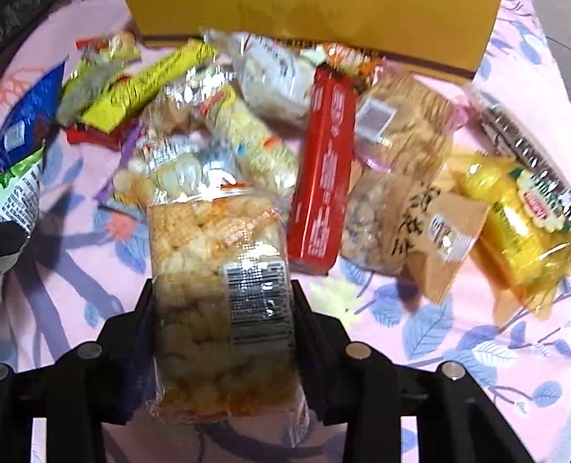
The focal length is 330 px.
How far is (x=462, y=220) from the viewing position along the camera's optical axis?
0.159m

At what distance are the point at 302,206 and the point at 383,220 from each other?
4.5cm

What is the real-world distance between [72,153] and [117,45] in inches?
4.93

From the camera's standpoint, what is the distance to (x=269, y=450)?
0.487 feet

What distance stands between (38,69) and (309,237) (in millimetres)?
403

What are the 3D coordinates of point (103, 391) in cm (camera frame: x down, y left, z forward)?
(4.0, 4.1, 6.3)

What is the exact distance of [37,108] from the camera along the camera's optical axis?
0.673 ft

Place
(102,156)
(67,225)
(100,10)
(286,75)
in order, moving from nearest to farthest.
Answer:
(286,75) < (67,225) < (102,156) < (100,10)

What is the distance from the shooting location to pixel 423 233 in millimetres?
156

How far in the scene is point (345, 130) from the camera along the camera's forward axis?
18.2 centimetres

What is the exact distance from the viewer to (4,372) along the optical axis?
54mm

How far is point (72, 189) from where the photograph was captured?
0.719 ft

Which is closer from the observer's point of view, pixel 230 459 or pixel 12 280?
pixel 230 459

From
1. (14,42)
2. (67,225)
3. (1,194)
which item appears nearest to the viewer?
(1,194)

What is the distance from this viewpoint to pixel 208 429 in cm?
15.4

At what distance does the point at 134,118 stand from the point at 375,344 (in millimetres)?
222

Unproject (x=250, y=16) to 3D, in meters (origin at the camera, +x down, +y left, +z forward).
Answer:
(-0.175, 0.022, 0.228)

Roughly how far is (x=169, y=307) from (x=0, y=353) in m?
0.197

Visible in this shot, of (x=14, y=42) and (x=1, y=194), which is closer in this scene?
(x=1, y=194)

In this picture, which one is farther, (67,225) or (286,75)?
(67,225)

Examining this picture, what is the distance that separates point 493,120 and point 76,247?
0.311m

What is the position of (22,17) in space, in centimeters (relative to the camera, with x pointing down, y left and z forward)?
(-29.1, 34.3, 26.7)

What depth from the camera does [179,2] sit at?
0.728 feet
